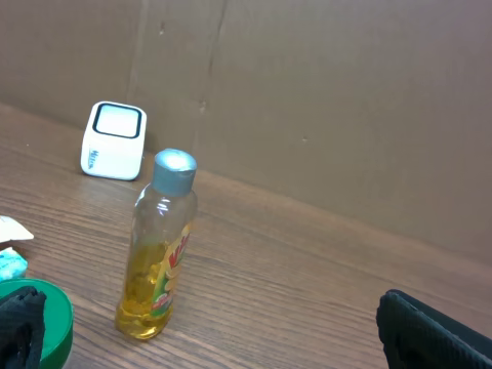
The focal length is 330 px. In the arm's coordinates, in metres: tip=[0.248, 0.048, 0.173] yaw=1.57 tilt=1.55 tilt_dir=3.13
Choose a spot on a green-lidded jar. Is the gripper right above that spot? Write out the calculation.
Green-lidded jar: pixel (59, 316)
Spot straight below the gripper: below the image
Offset right in the image ≈ -0.071 m
Offset up in the image ≈ 0.069 m
Image right, in the arm's axes = (cos(yaw), sin(yaw)) = (cos(1.57), sin(1.57)) = (0.001, 1.000)
Image up, in the arm's axes = (-sin(yaw), cos(yaw)) = (-1.000, 0.001)
Move = offset right × image right + offset up × image up = -0.071 × (0.001, 1.000) + 0.069 × (-1.000, 0.001) = (-0.069, -0.071) m
Goal = tip + move = (0.248, 0.048) + (-0.069, -0.071) = (0.179, -0.023) m
Distance to move = √((-0.069)² + (-0.071)²) = 0.099 m
Lined up (within 0.02 m)? 0.099 ≥ 0.02, so no
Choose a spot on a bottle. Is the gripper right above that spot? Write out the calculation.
Bottle: pixel (166, 203)
Spot straight below the gripper: below the image
Offset right in the image ≈ -0.026 m
Offset up in the image ≈ 0.138 m
Image right, in the arm's axes = (cos(yaw), sin(yaw)) = (cos(1.57), sin(1.57)) = (0.001, 1.000)
Image up, in the arm's axes = (-sin(yaw), cos(yaw)) = (-1.000, 0.001)
Move = offset right × image right + offset up × image up = -0.026 × (0.001, 1.000) + 0.138 × (-1.000, 0.001) = (-0.138, -0.026) m
Goal = tip + move = (0.248, 0.048) + (-0.138, -0.026) = (0.110, 0.022) m
Distance to move = √((-0.138)² + (-0.026)²) = 0.140 m
Lined up (within 0.02 m)? 0.140 ≥ 0.02, so no
